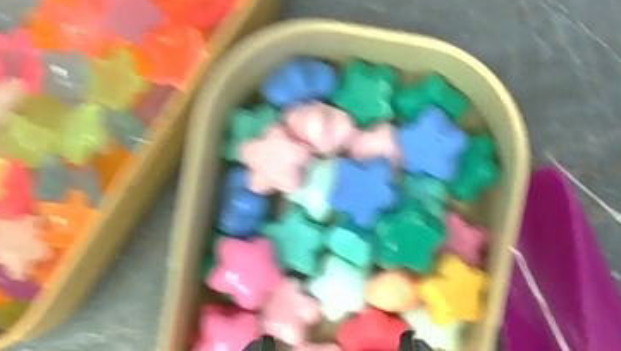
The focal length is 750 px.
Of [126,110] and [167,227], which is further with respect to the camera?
[167,227]

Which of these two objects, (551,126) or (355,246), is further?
(551,126)

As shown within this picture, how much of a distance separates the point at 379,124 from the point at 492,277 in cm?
6.4

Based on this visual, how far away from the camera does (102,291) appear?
0.27 m

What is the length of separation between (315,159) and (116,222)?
68 mm

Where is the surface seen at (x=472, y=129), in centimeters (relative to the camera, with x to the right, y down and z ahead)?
(5.5, -1.5, 25.4)

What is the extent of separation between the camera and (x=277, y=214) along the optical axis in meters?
0.25

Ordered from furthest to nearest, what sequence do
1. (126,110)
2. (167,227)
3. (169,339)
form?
(167,227)
(126,110)
(169,339)

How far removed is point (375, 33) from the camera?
0.23 m

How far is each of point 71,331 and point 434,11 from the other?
176mm

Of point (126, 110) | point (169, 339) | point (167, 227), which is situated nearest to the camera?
point (169, 339)

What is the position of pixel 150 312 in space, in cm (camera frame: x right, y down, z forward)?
(-5.8, 5.0, 27.0)

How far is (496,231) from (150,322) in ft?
0.42

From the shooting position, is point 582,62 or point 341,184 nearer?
point 341,184

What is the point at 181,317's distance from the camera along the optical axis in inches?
9.35

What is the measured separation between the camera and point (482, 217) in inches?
9.92

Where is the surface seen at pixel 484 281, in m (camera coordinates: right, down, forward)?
(0.056, 0.034, 0.235)

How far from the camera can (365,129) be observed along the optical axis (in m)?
0.25

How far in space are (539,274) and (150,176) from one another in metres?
0.13

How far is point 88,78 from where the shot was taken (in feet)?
0.84

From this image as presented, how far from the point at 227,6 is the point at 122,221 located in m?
0.08

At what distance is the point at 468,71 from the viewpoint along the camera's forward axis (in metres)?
0.23

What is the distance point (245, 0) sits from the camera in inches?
9.27
